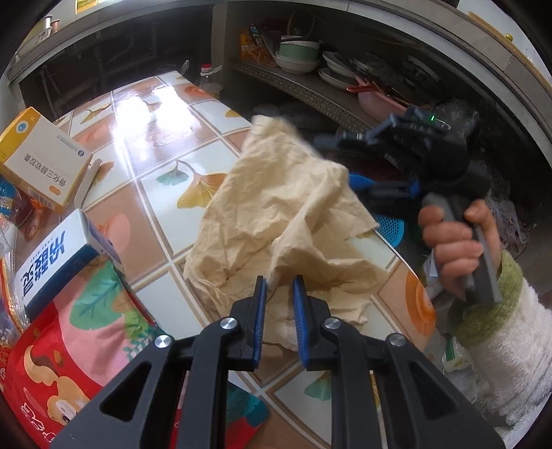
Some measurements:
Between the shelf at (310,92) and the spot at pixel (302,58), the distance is 17.7 centimeters.
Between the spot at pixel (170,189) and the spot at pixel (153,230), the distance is 4.1 centimeters.
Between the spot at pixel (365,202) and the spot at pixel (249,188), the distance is 13.3 centimeters.
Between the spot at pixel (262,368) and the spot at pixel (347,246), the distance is 10.1 centimeters.
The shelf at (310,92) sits 55.5 centimeters from the camera.
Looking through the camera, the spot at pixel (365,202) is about 21.3 centimeters away.
